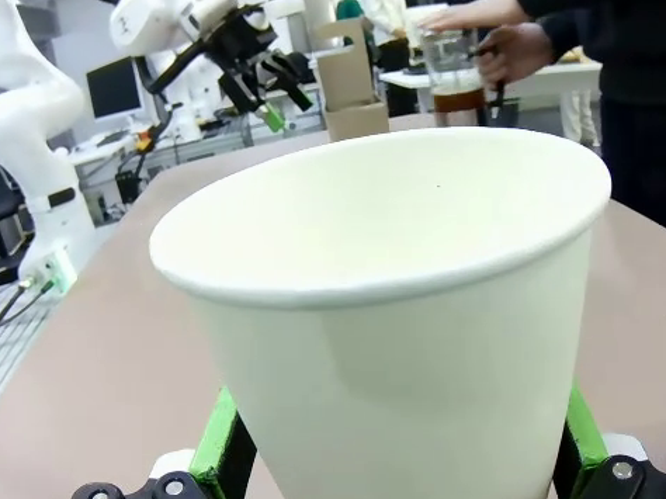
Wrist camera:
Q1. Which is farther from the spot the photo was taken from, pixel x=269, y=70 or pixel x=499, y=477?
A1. pixel x=269, y=70

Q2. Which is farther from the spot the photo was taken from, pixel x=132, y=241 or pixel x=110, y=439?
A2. pixel x=132, y=241

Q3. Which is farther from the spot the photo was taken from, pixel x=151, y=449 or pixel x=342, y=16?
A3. pixel x=342, y=16

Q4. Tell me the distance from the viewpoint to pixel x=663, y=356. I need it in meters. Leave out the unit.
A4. 0.248

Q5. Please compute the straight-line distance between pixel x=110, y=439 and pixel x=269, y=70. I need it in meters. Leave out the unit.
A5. 0.566

